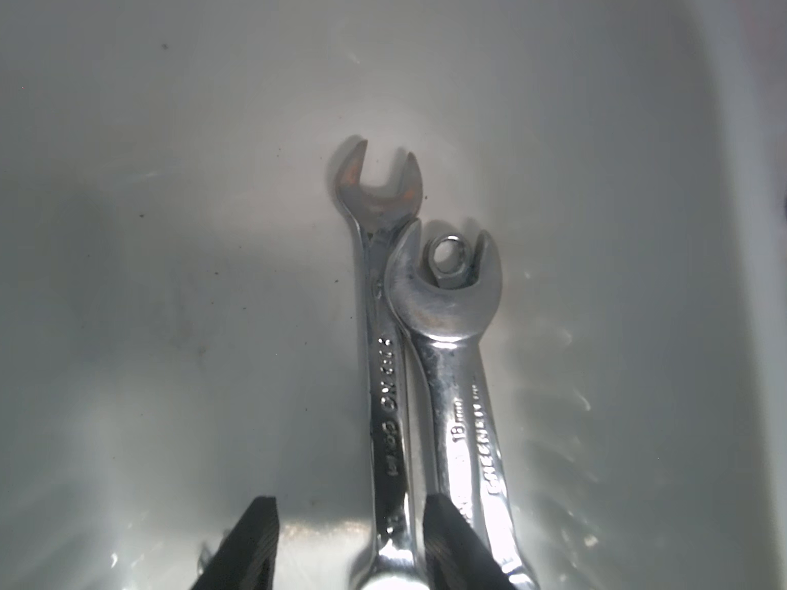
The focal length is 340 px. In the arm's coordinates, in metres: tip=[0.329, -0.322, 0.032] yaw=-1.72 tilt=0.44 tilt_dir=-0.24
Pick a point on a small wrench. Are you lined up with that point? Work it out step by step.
Small wrench: pixel (444, 317)
Spot straight below the gripper: (350, 463)
Gap right in the image ≈ 0.030 m
Gap up in the image ≈ 0.045 m
Image right, in the arm's axes = (cos(yaw), sin(yaw)) = (cos(-1.72), sin(-1.72)) = (-0.149, -0.989)
Image up, in the arm's axes = (-sin(yaw), cos(yaw)) = (0.989, -0.149)
Move = gap right × image right + gap up × image up = 0.030 × (-0.149, -0.989) + 0.045 × (0.989, -0.149) = (0.040, -0.036) m
Target = tip + move = (0.329, -0.322) + (0.040, -0.036) = (0.369, -0.358) m
Distance to move = √(0.040² + (-0.036)²) = 0.054 m
Lined up (within 0.02 m)? 0.054 ≥ 0.02, so no
